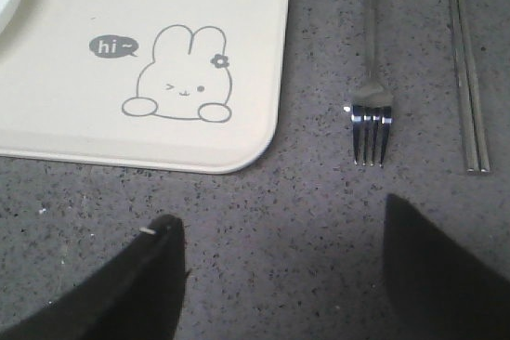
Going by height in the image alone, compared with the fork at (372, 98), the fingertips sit lower.
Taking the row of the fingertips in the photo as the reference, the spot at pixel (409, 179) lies above it.
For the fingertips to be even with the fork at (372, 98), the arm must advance 0.175 metres.
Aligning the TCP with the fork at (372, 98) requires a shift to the right.
